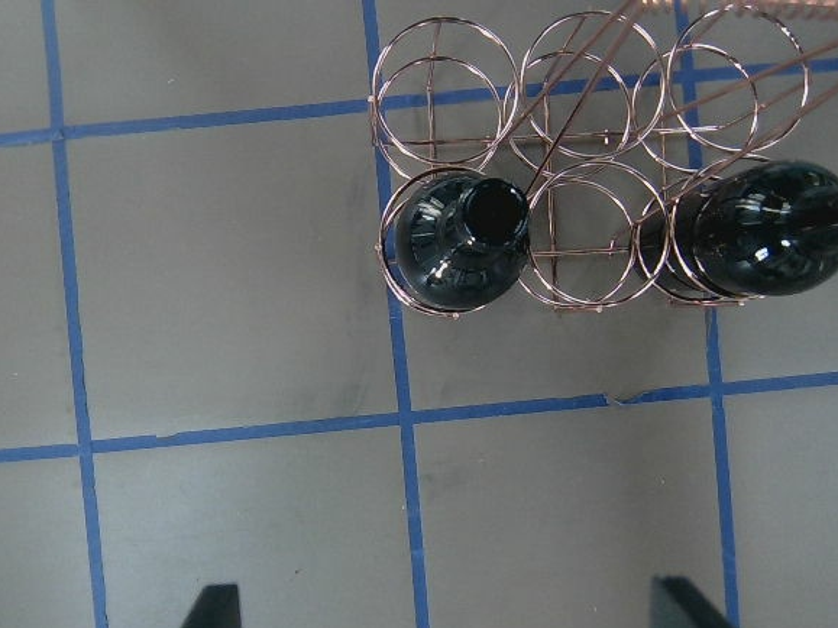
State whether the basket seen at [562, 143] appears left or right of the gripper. Aligning the TCP with the basket seen at [562, 143] requires a shift to the right.
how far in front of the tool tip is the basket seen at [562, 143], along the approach Along where the gripper points, the separation between its tips and the basket seen at [562, 143] is 36.4 cm.
